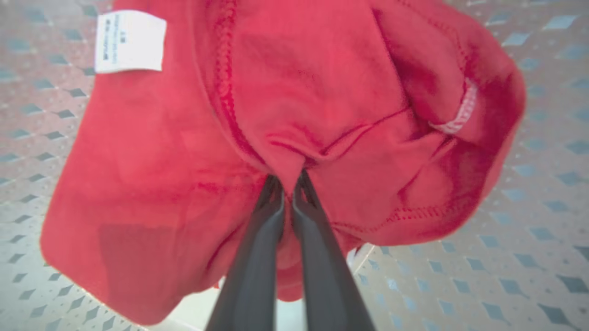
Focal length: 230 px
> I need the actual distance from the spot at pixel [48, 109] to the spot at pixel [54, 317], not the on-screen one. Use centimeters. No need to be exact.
around 12 cm
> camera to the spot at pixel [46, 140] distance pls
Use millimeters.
around 113 mm
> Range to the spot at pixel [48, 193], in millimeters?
around 126 mm
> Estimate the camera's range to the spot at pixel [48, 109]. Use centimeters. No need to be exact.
around 11 cm
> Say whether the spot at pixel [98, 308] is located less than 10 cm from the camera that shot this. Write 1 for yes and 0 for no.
0
